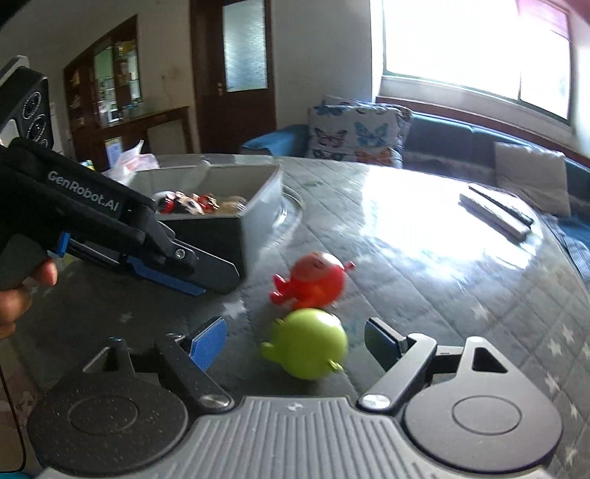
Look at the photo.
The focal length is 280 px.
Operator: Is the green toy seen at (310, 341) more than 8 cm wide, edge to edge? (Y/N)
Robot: N
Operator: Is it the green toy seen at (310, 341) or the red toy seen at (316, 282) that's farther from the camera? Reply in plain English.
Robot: Depth comparison of the green toy seen at (310, 341) and the red toy seen at (316, 282): the farther is the red toy.
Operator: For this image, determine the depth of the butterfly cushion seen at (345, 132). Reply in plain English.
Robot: The camera is separated from the butterfly cushion seen at (345, 132) by 154.5 cm.
